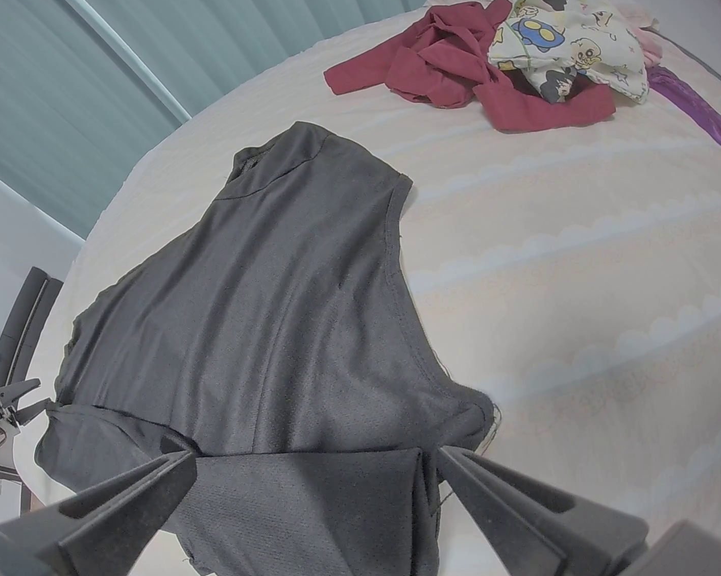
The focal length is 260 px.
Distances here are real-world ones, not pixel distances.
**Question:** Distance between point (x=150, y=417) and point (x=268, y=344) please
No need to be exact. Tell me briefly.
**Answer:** Somewhere around 14 cm.

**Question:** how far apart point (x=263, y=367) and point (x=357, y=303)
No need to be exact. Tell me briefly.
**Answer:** Around 8 cm.

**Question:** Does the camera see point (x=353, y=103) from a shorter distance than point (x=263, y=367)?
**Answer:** Nope.

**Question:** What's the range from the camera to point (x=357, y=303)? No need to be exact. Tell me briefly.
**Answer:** Roughly 17 cm from the viewpoint.

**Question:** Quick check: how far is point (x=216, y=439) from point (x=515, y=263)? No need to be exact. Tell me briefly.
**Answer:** Close to 23 cm.

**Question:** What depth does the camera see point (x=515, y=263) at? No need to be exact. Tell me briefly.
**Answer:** Maybe 16 cm.

